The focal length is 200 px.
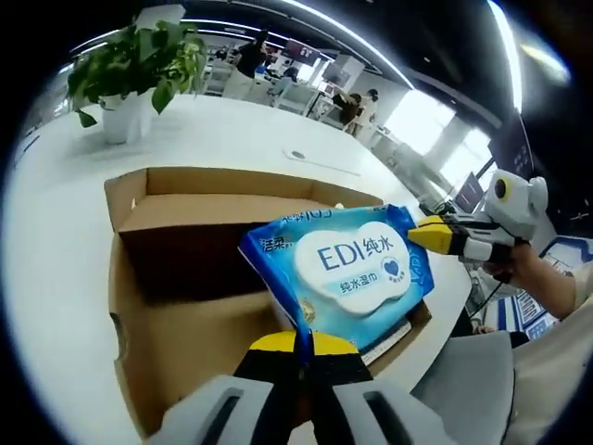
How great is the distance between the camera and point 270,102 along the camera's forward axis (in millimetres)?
2210

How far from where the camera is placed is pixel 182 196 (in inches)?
9.09

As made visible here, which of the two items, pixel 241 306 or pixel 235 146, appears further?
pixel 235 146

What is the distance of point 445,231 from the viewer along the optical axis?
0.158 m

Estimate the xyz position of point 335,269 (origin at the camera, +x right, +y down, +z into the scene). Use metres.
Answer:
(0.021, 0.019, 0.137)

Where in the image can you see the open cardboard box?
[186, 277]

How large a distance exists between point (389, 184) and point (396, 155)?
4141mm

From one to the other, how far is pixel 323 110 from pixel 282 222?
313.4 cm

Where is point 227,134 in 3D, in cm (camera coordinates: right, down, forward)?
(-21.0, -28.8, 43.8)

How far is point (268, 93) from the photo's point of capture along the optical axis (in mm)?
2196

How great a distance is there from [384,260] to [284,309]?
9.2cm

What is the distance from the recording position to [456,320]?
14.93 inches

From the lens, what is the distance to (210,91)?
1.918 meters

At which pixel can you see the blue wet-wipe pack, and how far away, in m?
[346, 266], 0.140 m

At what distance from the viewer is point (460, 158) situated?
9.942 feet

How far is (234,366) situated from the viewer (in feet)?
0.499

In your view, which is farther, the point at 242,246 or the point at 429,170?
the point at 429,170

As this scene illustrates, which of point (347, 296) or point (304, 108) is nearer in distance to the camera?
point (347, 296)

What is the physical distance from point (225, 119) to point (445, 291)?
2.786 feet
